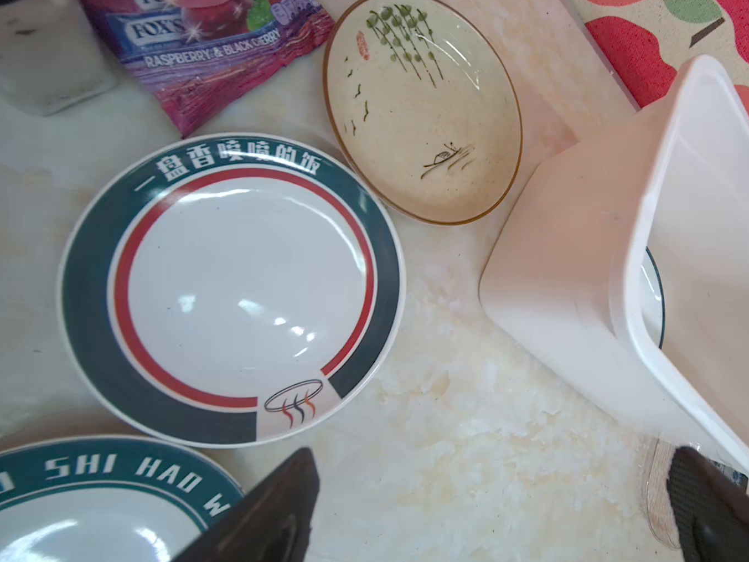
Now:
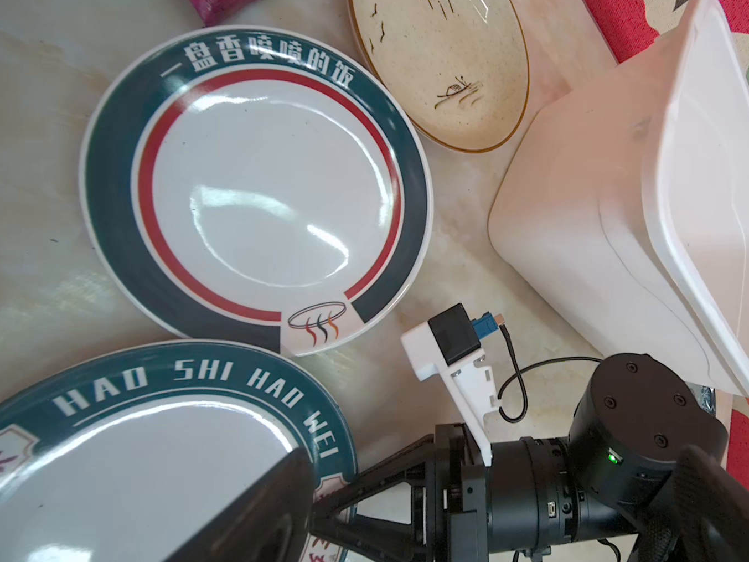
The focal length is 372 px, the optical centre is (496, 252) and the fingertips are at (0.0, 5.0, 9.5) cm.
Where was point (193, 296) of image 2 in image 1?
[165, 390]
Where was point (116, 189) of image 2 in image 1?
[93, 296]
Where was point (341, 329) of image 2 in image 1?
[318, 408]
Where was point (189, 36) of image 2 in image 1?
[161, 152]
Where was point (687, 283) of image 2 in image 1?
[668, 391]
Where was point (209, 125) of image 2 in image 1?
[184, 227]
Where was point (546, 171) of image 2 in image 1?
[533, 242]
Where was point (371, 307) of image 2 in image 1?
[347, 382]
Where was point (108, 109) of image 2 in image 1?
[86, 226]
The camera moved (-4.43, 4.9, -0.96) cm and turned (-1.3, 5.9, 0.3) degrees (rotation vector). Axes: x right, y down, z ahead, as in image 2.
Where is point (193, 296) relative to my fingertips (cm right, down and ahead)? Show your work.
Same point in image 1: (165, 390)
Lens distortion: small
Corrected for the turn = (165, 390) rotated by (1.3, -5.9, -0.3) degrees = (93, 397)
Shift in y = 397 - 296 = 101 px
Pixels from centre = 397 - 252 = 145 px
Depth = (focal length × move down - pixels from centre × move ahead) / shift = (372 × 4.9 - 145 × (-0.96)) / 101 = (1822.8 - (-139.2)) / 101 = 1962 / 101 = 19.4 cm
Right of the camera ≈ -15.8 cm
Down from the camera ≈ 2.1 cm
From the fingertips = (right, down, depth) - fingertips = (-15.8, 2.1, 19.4) - (0.0, 5.0, 9.5) = (-15.8, -2.9, 9.9) cm
Is that point where the fingertips would close? no
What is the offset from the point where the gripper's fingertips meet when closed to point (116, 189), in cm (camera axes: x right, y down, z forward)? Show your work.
Same point in image 1: (93, 296)
Lens distortion: small
Corrected for the turn = (93, 296) rotated by (1.3, -5.9, -0.3) degrees = (1, 295)
Shift in x = 1 - 116 = -115 px
Pixels from centre = 1 - 496 = -495 px
Depth = (focal length × move right - pixels from centre × move ahead) / shift = (372 × (-4.43) - (-495) × (-0.96)) / (-115) = (-1647.96 - 475.2) / (-115) = -2123.16 / (-115) = 18.5 cm
Right of the camera = (x - centre x) × depth / focal length = (116 - 496) × 18.5 / 372 = -18.9 cm
Down from the camera = (y - centre y) × depth / focal length = (189 - 252) × 18.5 / 372 = -3.1 cm
From the fingertips = (right, down, depth) - fingertips = (-18.9, -3.1, 18.5) - (0.0, 5.0, 9.5) = (-18.9, -8.1, 9.0) cm
Is that point where the fingertips would close? no
